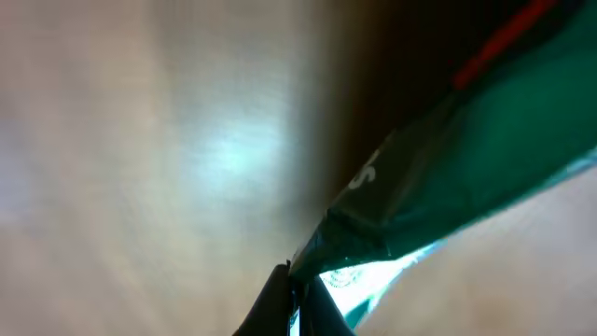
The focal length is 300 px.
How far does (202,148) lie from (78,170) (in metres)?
0.087

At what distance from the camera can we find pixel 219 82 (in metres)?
0.148

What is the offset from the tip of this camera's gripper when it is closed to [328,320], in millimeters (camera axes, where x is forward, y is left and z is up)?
(-35, -7, 4)

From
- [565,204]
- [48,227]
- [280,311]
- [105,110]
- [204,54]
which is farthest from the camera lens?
[48,227]

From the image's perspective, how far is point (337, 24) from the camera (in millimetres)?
128

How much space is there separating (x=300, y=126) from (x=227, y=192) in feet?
0.231

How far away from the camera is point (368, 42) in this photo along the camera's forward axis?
5.18 inches

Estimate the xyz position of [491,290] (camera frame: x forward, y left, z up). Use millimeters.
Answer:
(259, -169, -107)

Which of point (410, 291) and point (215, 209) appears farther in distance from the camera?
point (410, 291)

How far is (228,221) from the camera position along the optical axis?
21.6 cm

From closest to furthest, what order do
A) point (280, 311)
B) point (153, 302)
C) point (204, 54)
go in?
1. point (280, 311)
2. point (204, 54)
3. point (153, 302)

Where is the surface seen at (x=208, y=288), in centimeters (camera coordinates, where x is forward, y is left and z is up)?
(28.1, 8.1, -11.4)

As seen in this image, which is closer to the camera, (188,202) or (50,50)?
(50,50)

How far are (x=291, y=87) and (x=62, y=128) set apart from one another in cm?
13.3

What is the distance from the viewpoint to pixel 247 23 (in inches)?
5.09

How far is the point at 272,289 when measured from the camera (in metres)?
0.074

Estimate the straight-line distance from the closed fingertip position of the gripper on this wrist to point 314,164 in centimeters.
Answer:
9.1

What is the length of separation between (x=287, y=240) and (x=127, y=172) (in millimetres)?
119

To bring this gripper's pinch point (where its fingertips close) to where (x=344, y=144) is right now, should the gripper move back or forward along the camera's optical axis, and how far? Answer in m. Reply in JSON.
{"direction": "forward", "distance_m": 0.073}

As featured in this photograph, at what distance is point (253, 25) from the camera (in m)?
0.130

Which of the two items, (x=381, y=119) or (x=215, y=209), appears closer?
(x=381, y=119)

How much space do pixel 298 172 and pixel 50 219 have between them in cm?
19.5

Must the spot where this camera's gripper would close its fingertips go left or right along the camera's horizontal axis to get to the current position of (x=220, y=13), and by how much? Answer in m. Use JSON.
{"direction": "left", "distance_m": 0.031}

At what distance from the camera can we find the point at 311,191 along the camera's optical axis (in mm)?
192

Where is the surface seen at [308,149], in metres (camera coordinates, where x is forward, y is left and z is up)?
(0.171, -0.007, 0.010)

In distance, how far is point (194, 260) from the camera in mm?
251

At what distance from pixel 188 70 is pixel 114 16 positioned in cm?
3.6
